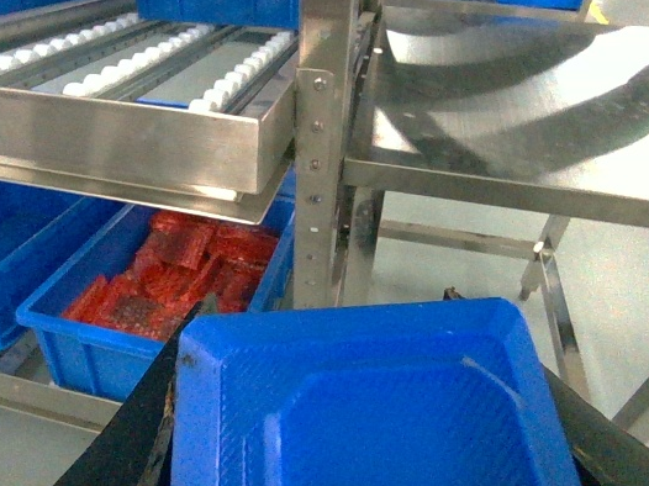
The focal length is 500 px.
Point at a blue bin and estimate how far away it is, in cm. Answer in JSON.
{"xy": [422, 397], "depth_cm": 6.1}
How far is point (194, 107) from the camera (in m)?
0.49
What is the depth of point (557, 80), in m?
0.81
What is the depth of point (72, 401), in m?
0.81
